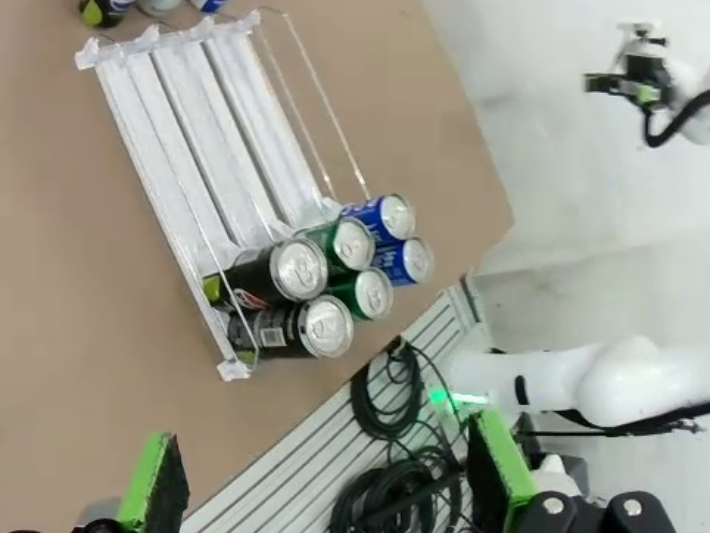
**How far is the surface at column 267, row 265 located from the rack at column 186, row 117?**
22.4 centimetres

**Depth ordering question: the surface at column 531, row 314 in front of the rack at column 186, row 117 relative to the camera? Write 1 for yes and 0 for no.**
0

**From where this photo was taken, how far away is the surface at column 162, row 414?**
49.3 centimetres

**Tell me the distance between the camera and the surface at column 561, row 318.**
211.2 centimetres

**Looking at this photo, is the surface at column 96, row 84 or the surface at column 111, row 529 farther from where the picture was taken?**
the surface at column 96, row 84

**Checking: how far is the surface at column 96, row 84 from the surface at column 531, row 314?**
203.0 centimetres

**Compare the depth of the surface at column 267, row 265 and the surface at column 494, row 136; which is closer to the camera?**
the surface at column 267, row 265

